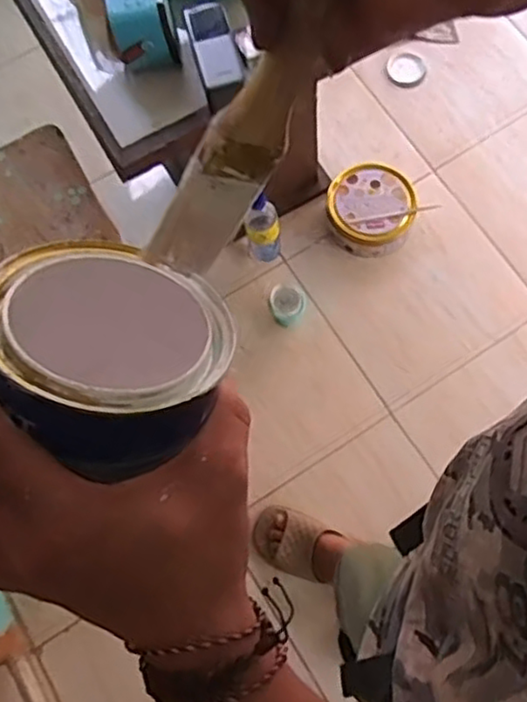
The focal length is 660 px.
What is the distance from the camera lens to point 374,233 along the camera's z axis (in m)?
1.345

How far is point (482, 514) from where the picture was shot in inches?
12.81

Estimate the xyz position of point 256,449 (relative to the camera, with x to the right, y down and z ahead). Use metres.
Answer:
(-0.009, 0.192, 1.303)

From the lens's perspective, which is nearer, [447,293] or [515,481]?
[515,481]

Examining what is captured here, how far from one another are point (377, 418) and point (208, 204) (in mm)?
1061

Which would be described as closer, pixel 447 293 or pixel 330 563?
pixel 330 563

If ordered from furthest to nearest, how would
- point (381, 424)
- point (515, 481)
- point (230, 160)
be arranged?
1. point (381, 424)
2. point (515, 481)
3. point (230, 160)

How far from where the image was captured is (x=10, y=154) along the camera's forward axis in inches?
45.40

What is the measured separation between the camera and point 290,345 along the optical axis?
1.385m

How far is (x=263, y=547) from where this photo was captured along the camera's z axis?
1242 mm

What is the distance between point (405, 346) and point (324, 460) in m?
0.306

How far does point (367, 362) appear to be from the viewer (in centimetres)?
136.8

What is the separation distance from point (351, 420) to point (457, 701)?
104.6 cm

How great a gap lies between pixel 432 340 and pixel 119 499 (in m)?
1.194

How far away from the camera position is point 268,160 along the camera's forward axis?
252mm

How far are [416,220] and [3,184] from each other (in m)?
0.784

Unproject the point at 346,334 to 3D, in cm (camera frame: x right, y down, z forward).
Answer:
(17.8, -3.4, 137.7)

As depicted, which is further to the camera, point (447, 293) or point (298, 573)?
point (447, 293)

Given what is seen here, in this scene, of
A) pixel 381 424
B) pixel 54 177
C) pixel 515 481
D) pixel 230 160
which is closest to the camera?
pixel 230 160

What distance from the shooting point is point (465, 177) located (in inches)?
55.62

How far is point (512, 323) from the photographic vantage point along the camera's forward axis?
1362mm

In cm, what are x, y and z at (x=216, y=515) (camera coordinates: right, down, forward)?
(-1.8, 6.6, 26.7)

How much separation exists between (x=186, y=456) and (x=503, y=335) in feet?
3.850
